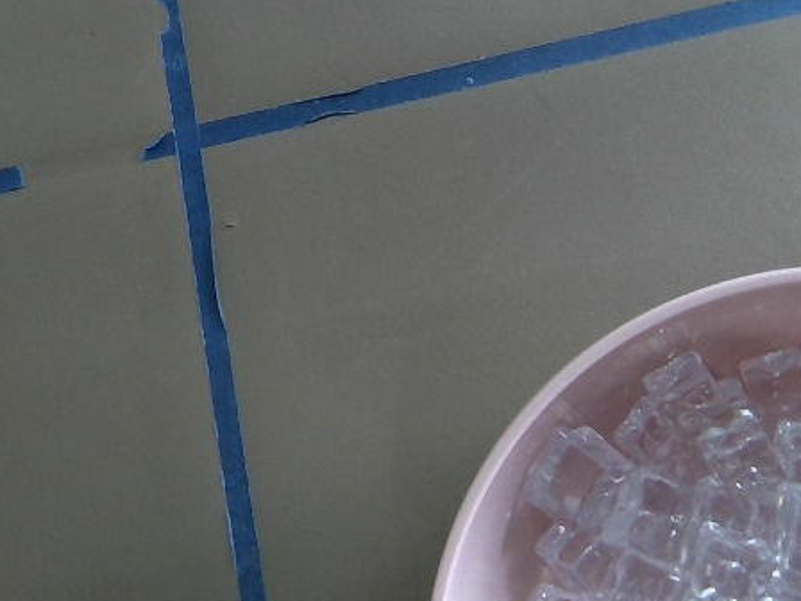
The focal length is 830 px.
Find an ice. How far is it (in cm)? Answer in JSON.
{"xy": [578, 458], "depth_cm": 25.4}
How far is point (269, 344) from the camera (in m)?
0.32
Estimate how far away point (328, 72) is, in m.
0.33
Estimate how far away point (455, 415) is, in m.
0.30
